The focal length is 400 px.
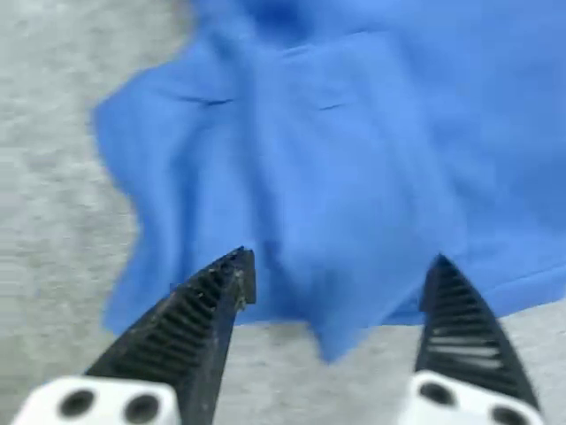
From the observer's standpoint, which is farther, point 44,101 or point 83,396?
point 44,101

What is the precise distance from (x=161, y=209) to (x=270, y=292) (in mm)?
59

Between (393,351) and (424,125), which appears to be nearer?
(424,125)

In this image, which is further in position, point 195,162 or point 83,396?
point 195,162

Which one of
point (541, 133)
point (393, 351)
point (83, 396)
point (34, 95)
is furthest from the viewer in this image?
point (393, 351)

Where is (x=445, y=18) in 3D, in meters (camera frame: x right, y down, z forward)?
(0.064, -0.072, 0.154)

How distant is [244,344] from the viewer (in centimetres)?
20.8

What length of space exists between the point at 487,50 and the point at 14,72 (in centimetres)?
17.7

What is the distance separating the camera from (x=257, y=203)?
0.17 metres

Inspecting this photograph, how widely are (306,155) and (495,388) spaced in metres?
0.11

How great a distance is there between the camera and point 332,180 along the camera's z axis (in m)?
0.17

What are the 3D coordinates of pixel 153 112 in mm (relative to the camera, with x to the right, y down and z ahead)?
(-46, -35, 150)

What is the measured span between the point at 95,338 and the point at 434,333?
0.16 metres

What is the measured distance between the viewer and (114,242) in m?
0.17

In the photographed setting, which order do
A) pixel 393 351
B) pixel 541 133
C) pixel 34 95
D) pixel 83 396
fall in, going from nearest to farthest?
pixel 83 396 → pixel 34 95 → pixel 541 133 → pixel 393 351

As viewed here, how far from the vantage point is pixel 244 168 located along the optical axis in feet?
0.53

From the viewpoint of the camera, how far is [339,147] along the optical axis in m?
0.16

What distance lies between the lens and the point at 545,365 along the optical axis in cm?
26.1

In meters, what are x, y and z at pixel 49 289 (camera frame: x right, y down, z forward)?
(-0.099, 0.036, 0.175)

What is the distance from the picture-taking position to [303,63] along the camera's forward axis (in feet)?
0.50

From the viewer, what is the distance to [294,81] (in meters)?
0.15

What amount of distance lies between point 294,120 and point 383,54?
0.04m
